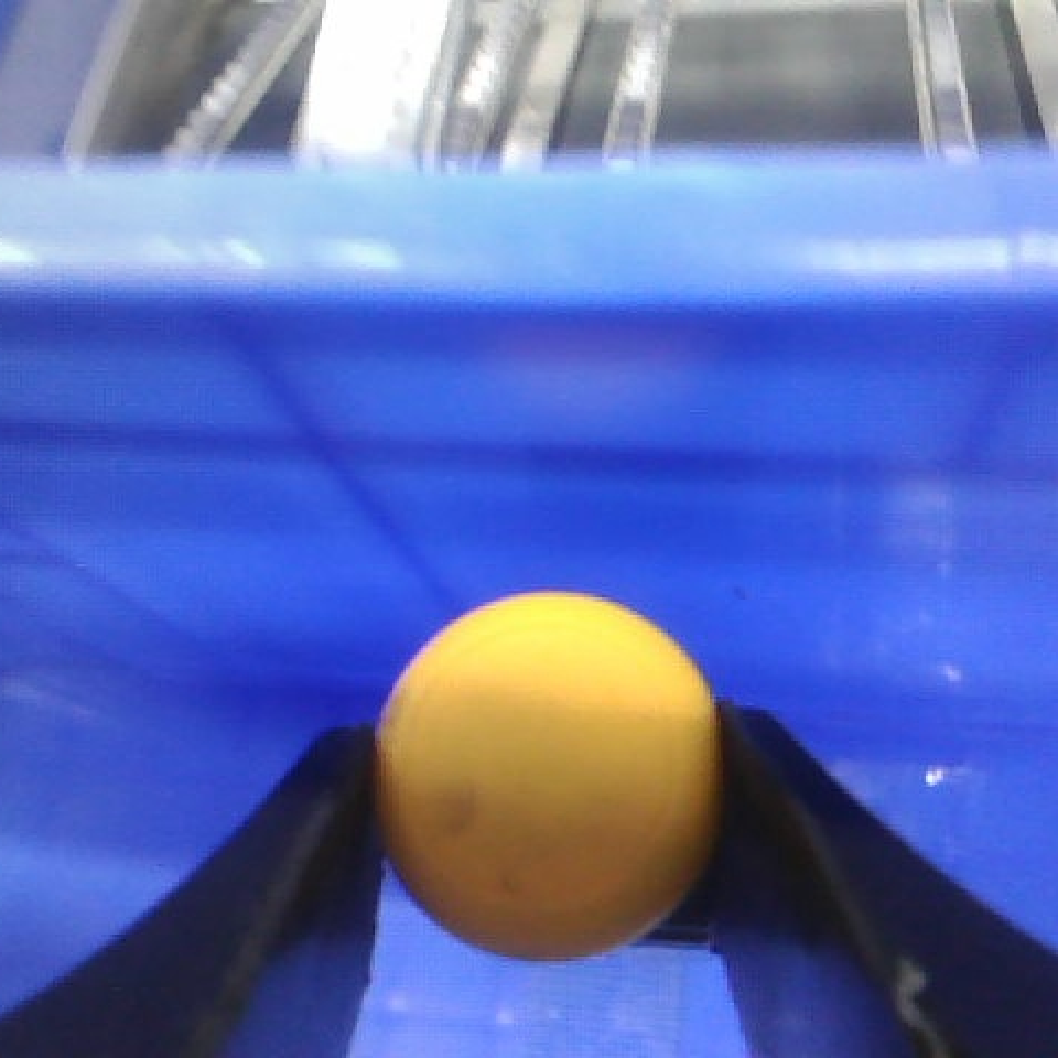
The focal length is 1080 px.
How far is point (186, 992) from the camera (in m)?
0.069
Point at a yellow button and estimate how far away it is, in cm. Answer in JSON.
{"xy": [547, 787], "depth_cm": 9.6}
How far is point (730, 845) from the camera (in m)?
0.105
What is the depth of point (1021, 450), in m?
0.091
